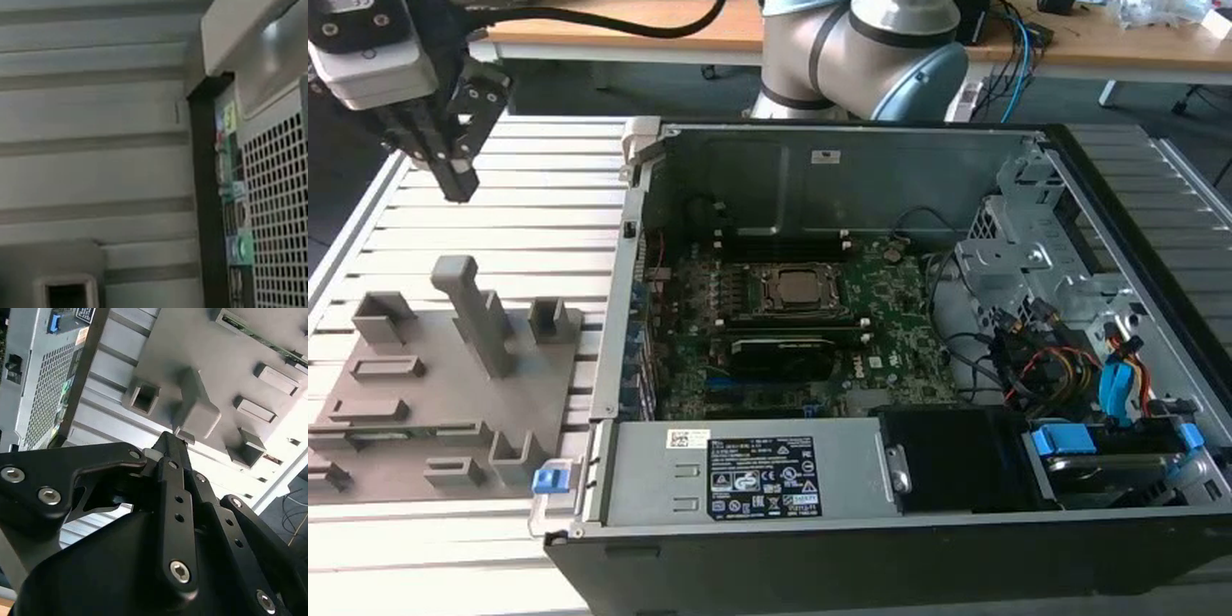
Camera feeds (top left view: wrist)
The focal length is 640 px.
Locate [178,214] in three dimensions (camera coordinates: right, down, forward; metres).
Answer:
(0.014, 0.036, 0.383)

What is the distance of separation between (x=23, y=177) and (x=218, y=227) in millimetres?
116

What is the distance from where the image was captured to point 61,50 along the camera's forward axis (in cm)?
38.7

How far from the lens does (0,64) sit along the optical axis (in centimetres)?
37.8

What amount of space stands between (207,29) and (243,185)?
0.262ft

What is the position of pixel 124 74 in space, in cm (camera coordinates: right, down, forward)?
(-1.9, -4.7, 39.2)

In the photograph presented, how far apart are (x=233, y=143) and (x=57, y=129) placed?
0.102 meters

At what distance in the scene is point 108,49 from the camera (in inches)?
15.45

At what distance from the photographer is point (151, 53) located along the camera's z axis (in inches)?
15.63

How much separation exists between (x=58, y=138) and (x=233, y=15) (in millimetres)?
129

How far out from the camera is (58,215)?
369mm

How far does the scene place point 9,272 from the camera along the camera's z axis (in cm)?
35.2

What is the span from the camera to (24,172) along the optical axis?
37.0cm

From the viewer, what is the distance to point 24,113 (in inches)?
14.81

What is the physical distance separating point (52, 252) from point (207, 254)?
88 millimetres

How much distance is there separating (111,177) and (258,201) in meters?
0.097

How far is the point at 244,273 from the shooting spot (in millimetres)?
341

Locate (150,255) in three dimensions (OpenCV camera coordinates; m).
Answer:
(-0.003, 0.060, 0.376)
